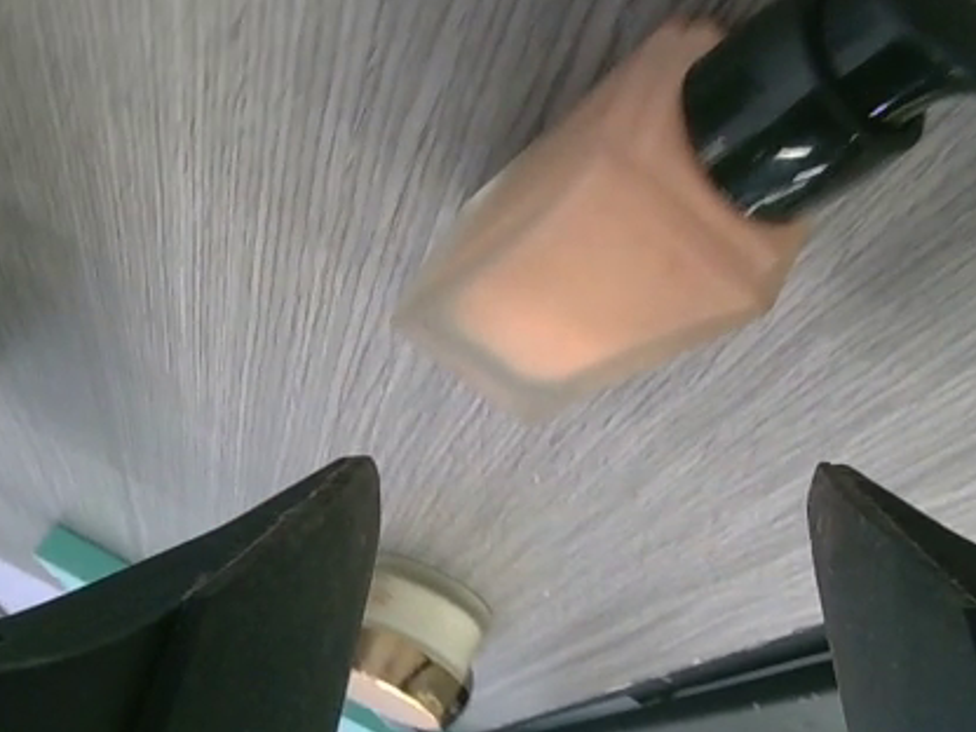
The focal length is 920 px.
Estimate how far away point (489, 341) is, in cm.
14.9
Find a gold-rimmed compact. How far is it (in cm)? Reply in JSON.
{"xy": [414, 655], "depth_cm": 33.3}
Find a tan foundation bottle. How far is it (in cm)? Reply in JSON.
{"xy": [606, 266], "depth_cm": 12.2}
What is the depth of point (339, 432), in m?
0.281
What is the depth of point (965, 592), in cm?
8.9
